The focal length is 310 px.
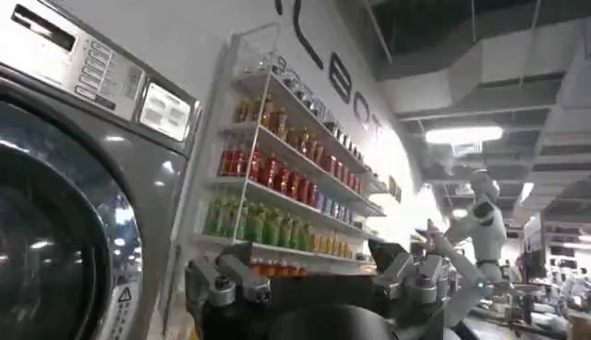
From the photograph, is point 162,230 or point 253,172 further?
point 253,172

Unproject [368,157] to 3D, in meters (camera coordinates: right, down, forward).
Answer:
(1.052, -0.280, 4.617)

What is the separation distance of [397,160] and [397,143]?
0.334 meters

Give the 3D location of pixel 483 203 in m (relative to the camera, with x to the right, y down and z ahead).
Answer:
(1.283, 0.191, 2.114)

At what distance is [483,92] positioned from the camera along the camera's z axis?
527.2 cm

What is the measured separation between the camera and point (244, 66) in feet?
6.674

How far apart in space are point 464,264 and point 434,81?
3439 millimetres

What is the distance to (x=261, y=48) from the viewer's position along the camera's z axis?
2169 mm

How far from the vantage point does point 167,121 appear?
628mm

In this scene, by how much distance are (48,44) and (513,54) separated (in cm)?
509.7

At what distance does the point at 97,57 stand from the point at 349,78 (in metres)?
3.739

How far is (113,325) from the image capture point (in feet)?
1.744

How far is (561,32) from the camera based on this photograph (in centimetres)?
356.9

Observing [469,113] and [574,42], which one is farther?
[469,113]

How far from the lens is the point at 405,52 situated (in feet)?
15.732

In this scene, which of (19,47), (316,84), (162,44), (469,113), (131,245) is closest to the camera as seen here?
(19,47)

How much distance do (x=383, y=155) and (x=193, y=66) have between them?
405.7cm

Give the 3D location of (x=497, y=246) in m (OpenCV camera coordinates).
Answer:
(1.370, 0.483, 2.094)

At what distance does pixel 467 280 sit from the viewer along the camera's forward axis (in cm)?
201.0

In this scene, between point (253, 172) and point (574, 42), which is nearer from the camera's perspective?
point (253, 172)

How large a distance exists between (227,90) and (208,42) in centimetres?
31.3

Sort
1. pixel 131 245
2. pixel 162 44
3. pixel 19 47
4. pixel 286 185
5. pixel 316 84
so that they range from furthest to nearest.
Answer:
pixel 316 84
pixel 286 185
pixel 162 44
pixel 131 245
pixel 19 47

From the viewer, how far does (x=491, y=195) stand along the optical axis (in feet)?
7.085
